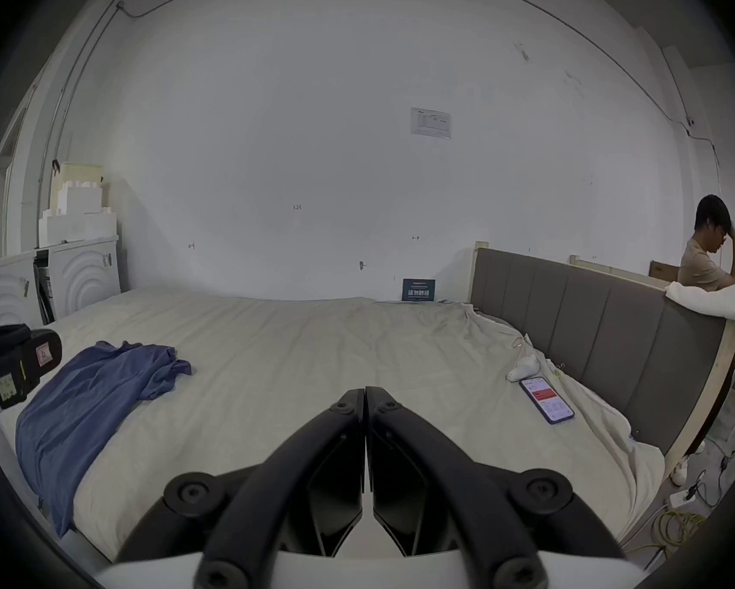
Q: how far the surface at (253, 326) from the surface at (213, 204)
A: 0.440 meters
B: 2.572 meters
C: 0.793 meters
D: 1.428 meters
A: C
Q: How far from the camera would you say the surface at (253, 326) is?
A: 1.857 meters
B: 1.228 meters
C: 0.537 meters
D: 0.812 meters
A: D
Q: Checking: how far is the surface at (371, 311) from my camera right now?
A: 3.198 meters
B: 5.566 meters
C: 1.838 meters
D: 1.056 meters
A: D
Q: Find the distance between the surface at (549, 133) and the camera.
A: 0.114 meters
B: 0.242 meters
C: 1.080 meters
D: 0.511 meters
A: C
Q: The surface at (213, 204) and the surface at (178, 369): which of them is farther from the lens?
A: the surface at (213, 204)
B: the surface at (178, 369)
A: A
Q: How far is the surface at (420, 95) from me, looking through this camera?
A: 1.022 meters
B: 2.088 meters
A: A
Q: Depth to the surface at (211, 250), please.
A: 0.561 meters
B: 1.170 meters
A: B
